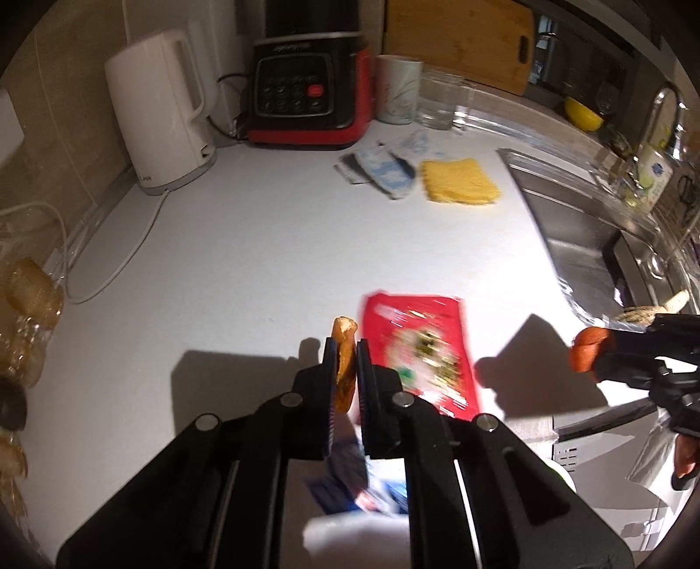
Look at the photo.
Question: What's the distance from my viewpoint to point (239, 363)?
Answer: About 20 centimetres

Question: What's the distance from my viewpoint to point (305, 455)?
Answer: About 7 centimetres

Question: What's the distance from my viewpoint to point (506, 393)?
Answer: About 18 centimetres

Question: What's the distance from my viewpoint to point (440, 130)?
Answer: About 46 centimetres

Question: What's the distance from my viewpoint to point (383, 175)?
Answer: About 34 centimetres

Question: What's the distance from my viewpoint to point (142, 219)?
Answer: About 31 centimetres

